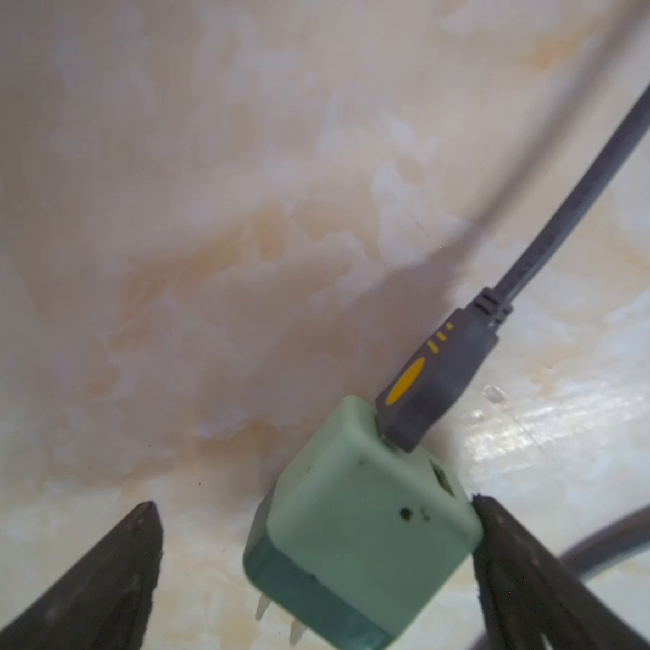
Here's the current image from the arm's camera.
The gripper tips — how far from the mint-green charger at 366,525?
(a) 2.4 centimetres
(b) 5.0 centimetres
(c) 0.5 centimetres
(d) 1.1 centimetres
(a)
